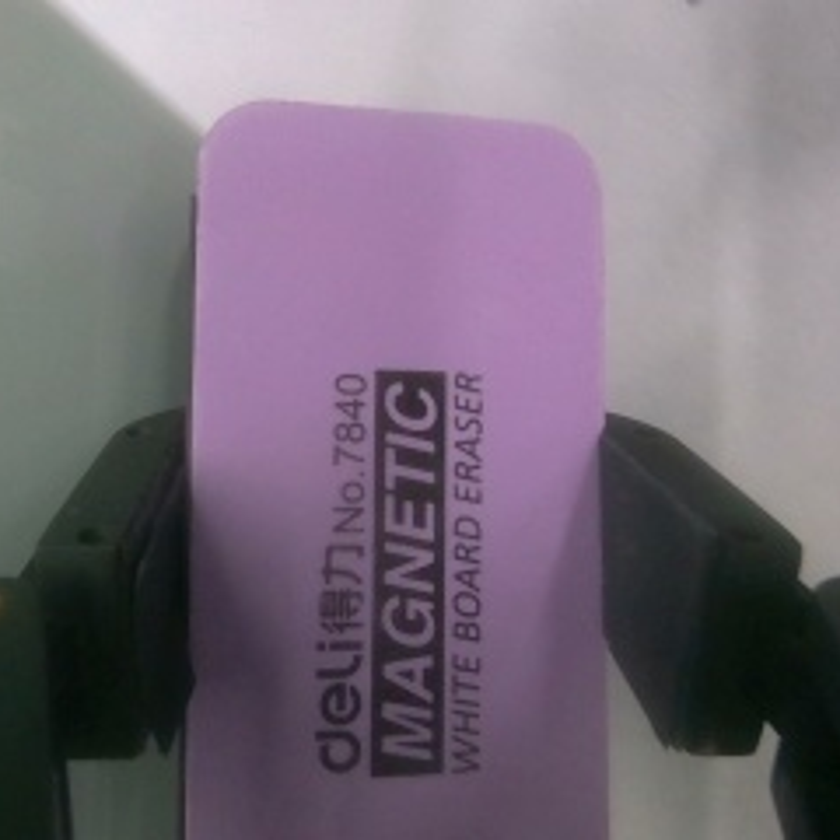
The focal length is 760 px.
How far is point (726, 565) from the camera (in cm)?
6.5
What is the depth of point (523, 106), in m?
0.230
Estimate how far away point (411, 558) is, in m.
0.078
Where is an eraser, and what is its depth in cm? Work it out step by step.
Pixel: (397, 708)
Edge pixels: (190, 472), (596, 472)
Size in pixels = 596 - 190 = 406 px
Real size ~ 4.3 cm
Depth = focal length * real size / size in pixels = 760 * 4.3 / 406 = 8.0 cm
